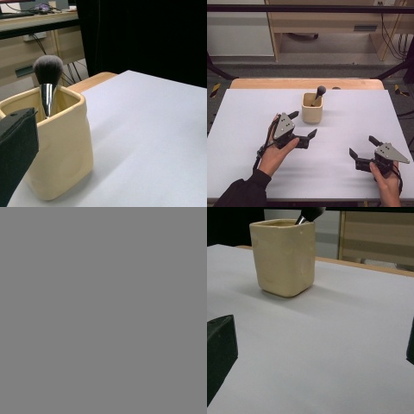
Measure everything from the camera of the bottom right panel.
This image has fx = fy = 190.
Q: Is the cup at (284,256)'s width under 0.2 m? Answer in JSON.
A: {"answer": true}
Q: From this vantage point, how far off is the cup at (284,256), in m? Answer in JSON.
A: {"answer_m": 0.265}
